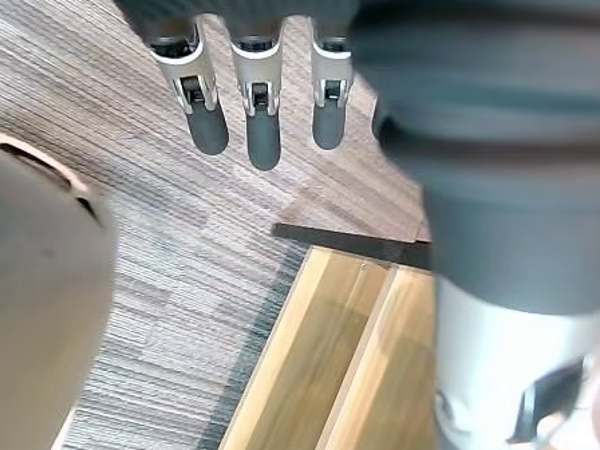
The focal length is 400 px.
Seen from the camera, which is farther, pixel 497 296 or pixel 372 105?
pixel 372 105

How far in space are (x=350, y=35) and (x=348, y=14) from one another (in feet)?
0.038

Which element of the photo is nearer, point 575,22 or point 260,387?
point 575,22

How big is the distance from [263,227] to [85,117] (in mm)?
286

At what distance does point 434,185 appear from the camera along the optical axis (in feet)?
0.236

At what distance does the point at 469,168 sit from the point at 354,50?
0.027 m

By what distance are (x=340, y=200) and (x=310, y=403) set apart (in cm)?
32.4

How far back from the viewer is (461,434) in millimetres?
97

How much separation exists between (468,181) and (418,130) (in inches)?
0.46

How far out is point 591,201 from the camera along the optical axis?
5.8cm

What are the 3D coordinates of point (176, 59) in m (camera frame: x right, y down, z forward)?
(-0.041, -0.055, 0.131)

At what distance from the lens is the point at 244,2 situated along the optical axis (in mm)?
81

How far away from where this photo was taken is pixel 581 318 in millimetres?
68

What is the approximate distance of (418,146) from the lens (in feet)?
0.230

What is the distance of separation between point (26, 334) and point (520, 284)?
0.185 meters

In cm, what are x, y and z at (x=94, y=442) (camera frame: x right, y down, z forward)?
(-27.3, 28.9, 53.2)

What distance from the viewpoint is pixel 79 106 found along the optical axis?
0.489 meters

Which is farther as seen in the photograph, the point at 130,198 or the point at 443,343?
the point at 130,198

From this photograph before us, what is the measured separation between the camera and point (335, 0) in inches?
2.90

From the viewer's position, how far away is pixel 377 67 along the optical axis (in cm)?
6.5

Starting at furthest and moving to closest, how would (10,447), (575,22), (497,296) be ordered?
(10,447)
(497,296)
(575,22)

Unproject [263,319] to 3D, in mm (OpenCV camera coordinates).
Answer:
(-58, 149, 641)

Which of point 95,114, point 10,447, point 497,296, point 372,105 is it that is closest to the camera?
point 497,296
